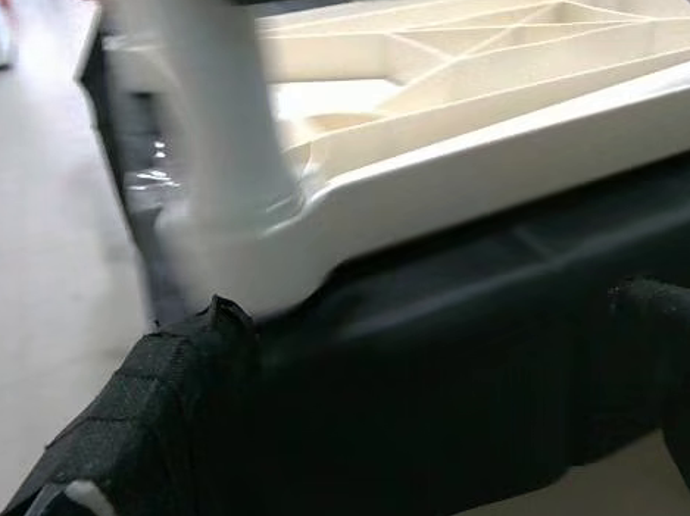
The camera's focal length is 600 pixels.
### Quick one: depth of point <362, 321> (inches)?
7.4 inches

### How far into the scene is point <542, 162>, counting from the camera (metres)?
0.224 metres

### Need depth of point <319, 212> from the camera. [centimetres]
19.7 centimetres

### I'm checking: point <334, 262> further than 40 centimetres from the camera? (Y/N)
N

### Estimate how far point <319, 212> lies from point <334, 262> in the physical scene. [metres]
0.022 metres

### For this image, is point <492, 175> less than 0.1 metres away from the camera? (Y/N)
N

